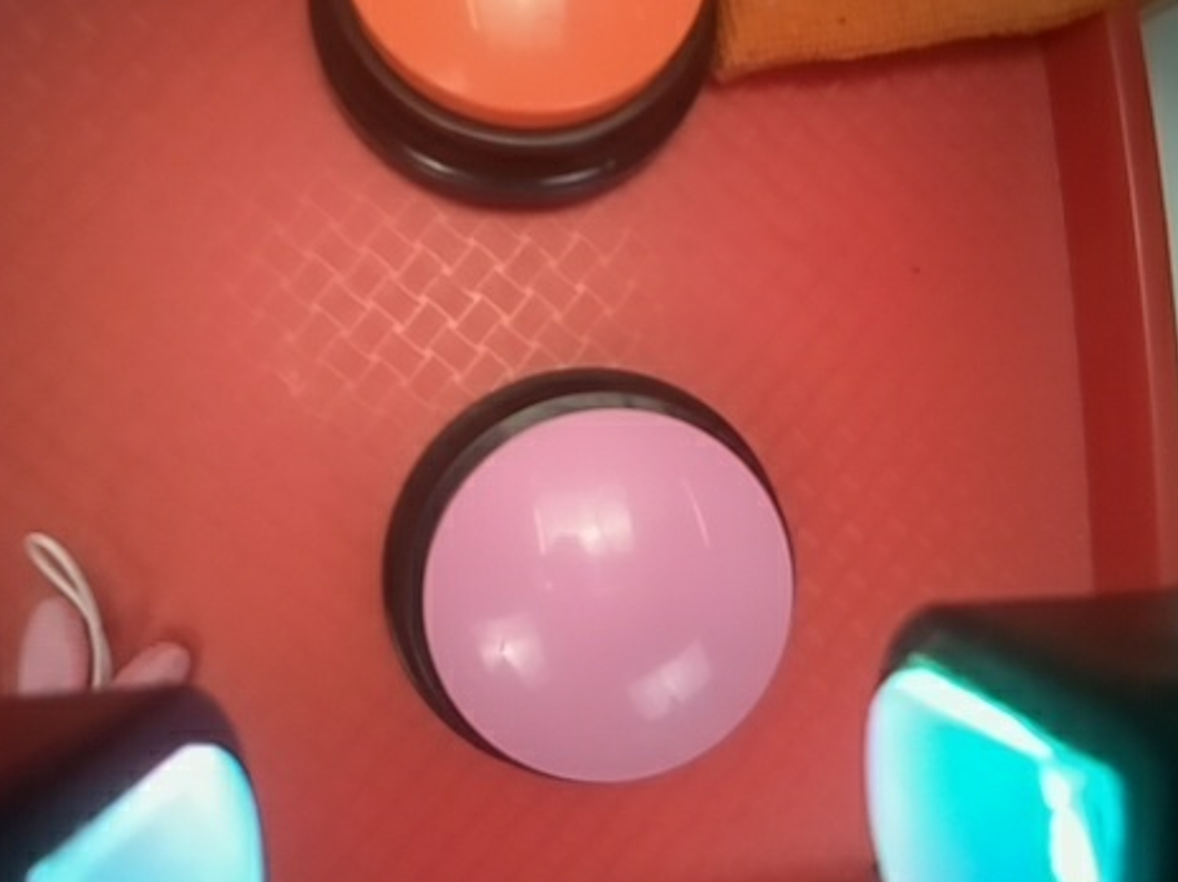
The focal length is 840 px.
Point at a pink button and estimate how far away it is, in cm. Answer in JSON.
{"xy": [606, 566], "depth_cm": 15.3}
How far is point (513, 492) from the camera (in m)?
0.151
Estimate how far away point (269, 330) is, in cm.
17.6
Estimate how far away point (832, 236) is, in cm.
19.4
